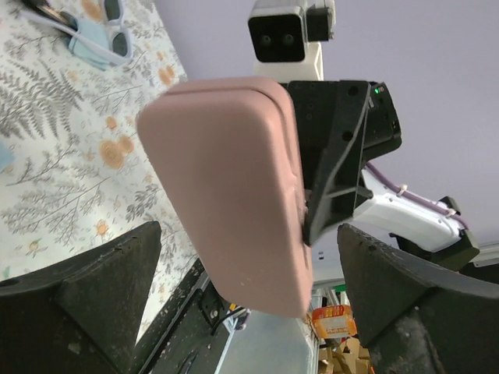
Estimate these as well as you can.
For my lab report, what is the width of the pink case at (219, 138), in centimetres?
Approximately 7.0 centimetres.
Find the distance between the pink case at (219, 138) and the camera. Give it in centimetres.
Looks like 12.8 centimetres.
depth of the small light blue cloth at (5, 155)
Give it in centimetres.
Somewhere near 32.0 centimetres.
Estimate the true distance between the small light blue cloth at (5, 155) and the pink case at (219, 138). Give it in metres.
About 0.313 metres.
